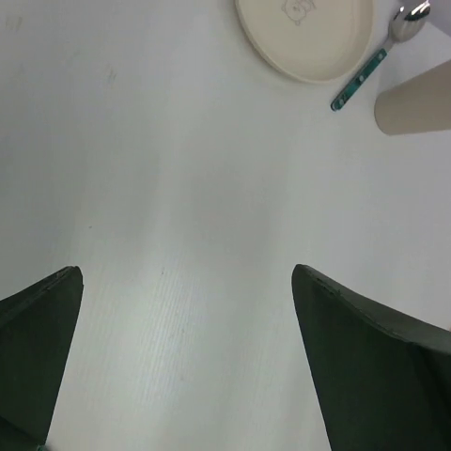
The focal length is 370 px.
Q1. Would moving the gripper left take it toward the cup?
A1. no

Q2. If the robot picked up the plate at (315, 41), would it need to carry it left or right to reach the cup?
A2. right

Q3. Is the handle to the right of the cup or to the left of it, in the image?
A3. left

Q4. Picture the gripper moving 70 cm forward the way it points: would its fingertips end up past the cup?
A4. yes

